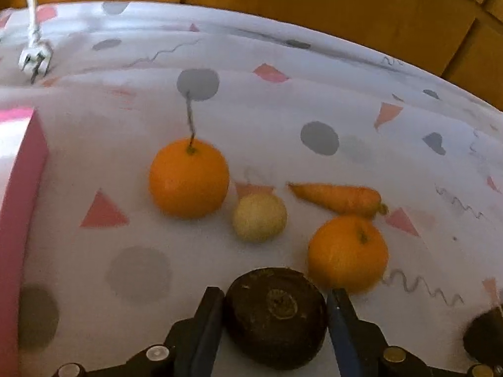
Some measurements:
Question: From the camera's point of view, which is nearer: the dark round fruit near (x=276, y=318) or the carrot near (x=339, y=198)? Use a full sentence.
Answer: Comparing how far the dark round fruit near (x=276, y=318) and the carrot near (x=339, y=198) are from the camera, the nearer is the dark round fruit.

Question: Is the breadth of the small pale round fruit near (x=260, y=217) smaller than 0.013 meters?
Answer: No

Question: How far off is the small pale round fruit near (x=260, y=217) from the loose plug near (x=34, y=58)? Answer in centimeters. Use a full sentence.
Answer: The vector from the loose plug near (x=34, y=58) to the small pale round fruit near (x=260, y=217) has a length of 23.9 centimeters.

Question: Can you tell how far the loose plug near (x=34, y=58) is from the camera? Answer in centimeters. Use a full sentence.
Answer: In camera coordinates, the loose plug near (x=34, y=58) has a depth of 17.2 centimeters.

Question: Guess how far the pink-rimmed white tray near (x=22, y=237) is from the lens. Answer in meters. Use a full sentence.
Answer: The distance from the camera to the pink-rimmed white tray near (x=22, y=237) is 0.103 meters.

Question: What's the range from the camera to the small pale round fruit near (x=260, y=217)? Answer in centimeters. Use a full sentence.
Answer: The small pale round fruit near (x=260, y=217) sits 14.2 centimeters from the camera.

